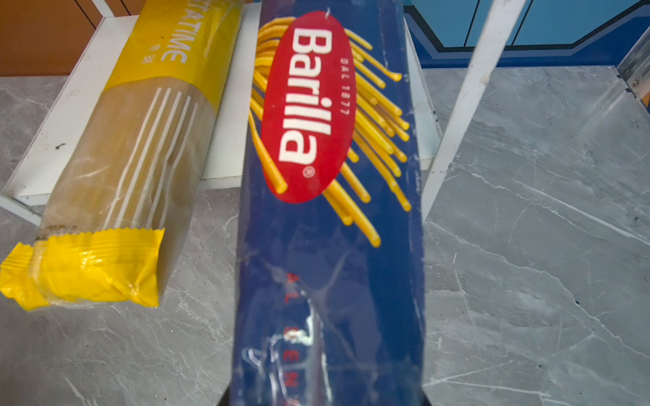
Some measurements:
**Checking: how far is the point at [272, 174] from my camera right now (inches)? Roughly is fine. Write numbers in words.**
three inches

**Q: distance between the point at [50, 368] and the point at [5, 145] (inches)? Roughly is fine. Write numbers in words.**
fourteen inches

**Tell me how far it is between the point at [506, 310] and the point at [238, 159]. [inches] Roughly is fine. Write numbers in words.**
eleven inches

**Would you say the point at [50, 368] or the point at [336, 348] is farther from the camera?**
the point at [50, 368]

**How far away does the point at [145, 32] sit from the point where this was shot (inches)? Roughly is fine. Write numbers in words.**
nine inches

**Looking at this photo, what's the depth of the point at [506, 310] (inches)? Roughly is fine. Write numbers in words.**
eleven inches

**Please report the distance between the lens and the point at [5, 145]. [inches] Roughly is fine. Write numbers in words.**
eighteen inches

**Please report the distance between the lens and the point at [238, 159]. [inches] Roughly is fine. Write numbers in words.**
eight inches

